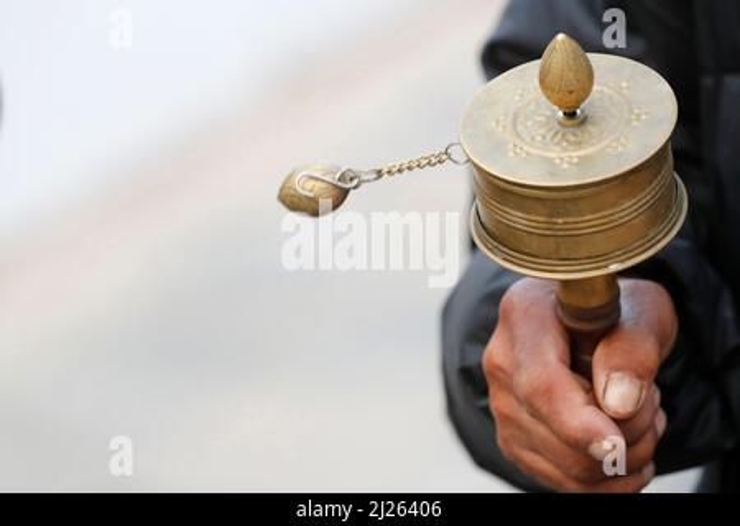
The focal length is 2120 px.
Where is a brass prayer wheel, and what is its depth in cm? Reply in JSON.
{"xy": [555, 176], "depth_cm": 85.5}
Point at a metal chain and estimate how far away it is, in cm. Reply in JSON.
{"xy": [383, 171], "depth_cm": 91.1}
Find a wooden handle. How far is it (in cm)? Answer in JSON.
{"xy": [587, 316], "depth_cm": 94.0}
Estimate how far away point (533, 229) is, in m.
0.875
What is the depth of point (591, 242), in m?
0.872
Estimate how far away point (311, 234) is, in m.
1.163
